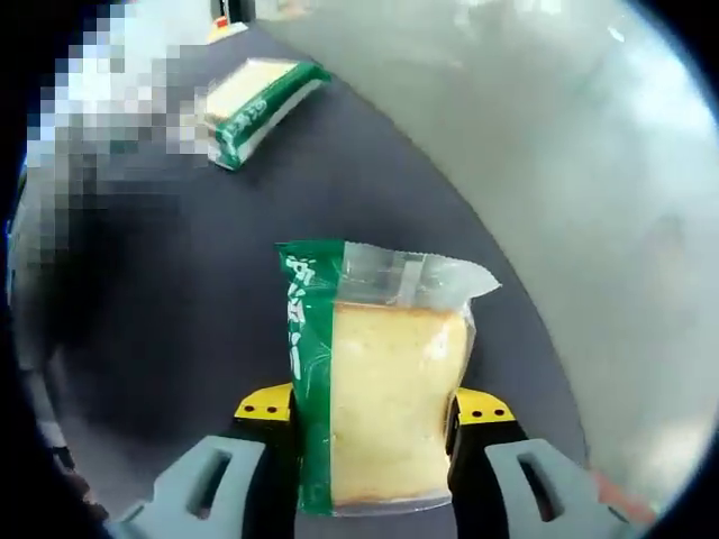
Prompt: Looking at this photo, what's the depth of the surface at (530, 344) (cm)? Format: JSON
Response: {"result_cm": 16.4}

Prompt: depth of the surface at (535, 181)
Use cm. Format: JSON
Response: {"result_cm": 12.7}

Prompt: Range to the surface at (536, 204) (cm)? Format: JSON
Response: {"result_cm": 13.7}

Prompt: depth check: the dark table at (169, 314) beyond the surface at (282, 165)? Format: JSON
Response: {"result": false}

Prompt: Does the surface at (375, 98) fall at a range of less than 30 cm from the camera? Format: JSON
Response: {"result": true}

Prompt: Quick one: depth of the surface at (352, 181) (cm)? Format: JSON
Response: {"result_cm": 17.0}

Prompt: Estimate how far from the lens the surface at (463, 396) is. Use cm. Format: JSON
Response: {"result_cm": 8.8}

